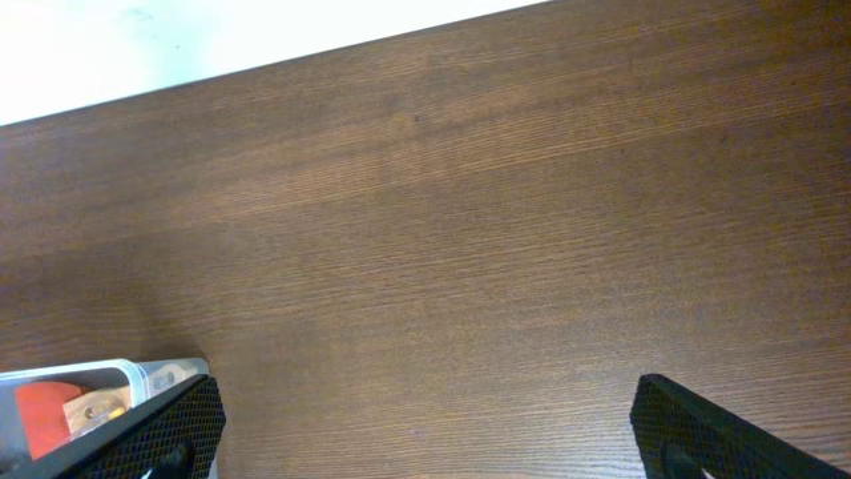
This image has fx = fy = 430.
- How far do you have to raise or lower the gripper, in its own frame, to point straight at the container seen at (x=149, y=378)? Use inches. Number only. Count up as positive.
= -6.4
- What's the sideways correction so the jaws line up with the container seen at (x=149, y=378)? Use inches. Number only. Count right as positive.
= -8.2
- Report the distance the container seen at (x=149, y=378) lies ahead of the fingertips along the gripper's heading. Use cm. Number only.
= 17.9
